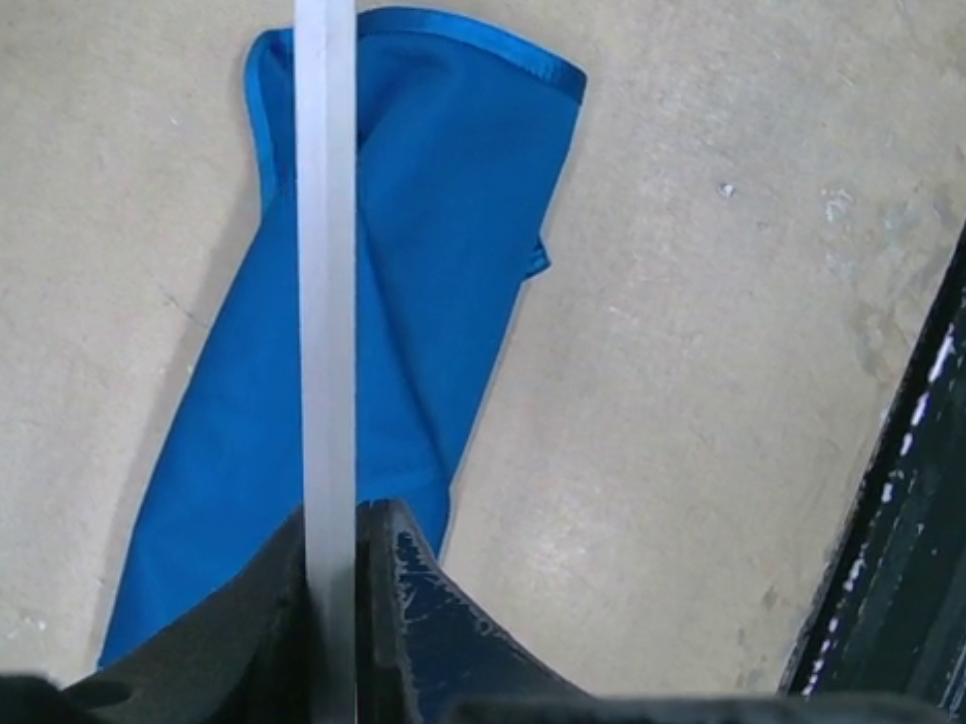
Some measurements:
Distance, please: fingertips to the blue napkin @ x=467, y=97.
A. 16.7 cm
B. 9.3 cm
C. 30.2 cm
Answer:
A
How far is it from the fingertips to the thin strip @ x=333, y=186?
A. 44.9 cm
B. 12.4 cm
C. 23.6 cm
D. 6.5 cm
Answer:
D
